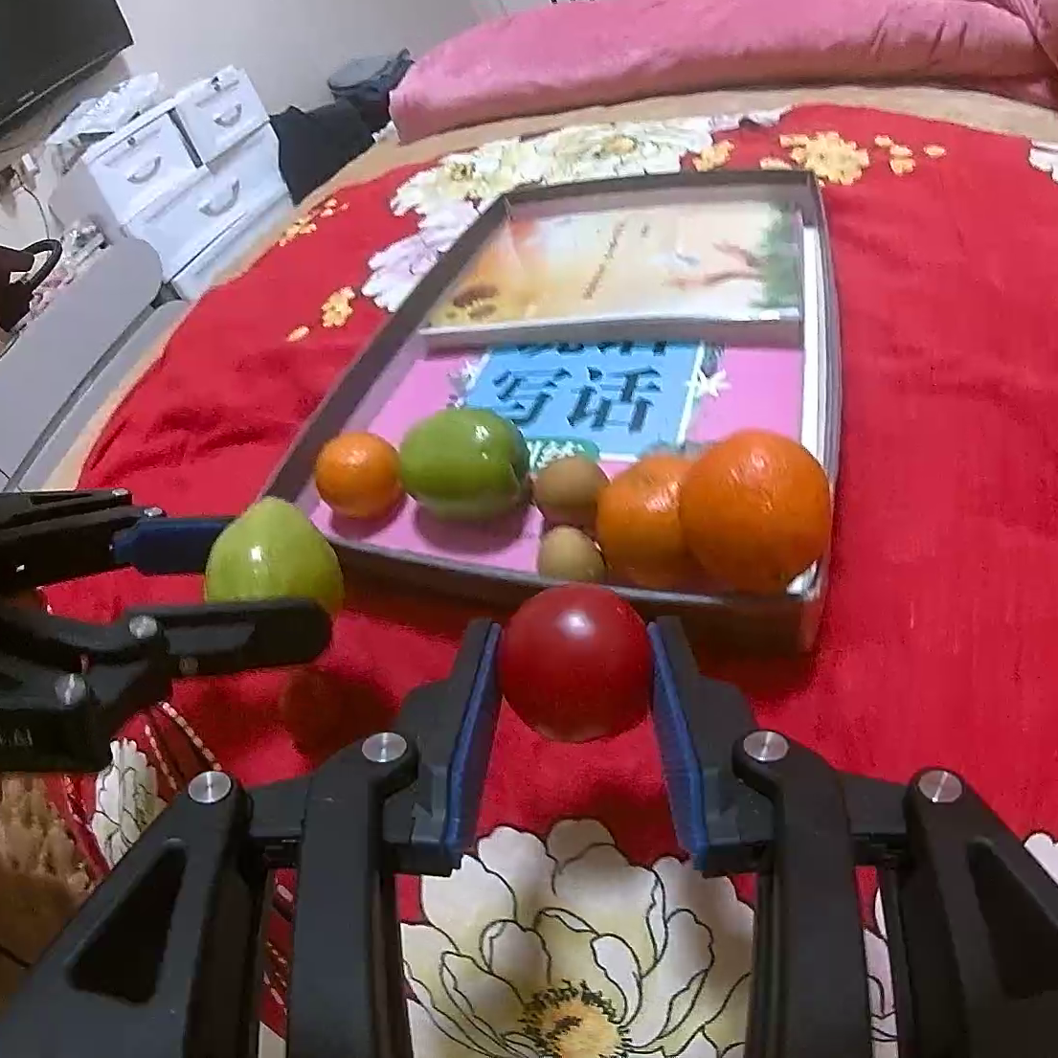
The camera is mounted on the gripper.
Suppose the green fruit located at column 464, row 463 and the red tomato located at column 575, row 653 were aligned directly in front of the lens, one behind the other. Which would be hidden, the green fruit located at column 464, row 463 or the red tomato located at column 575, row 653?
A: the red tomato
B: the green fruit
B
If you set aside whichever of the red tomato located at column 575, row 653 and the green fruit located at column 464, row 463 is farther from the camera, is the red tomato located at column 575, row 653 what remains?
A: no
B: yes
B
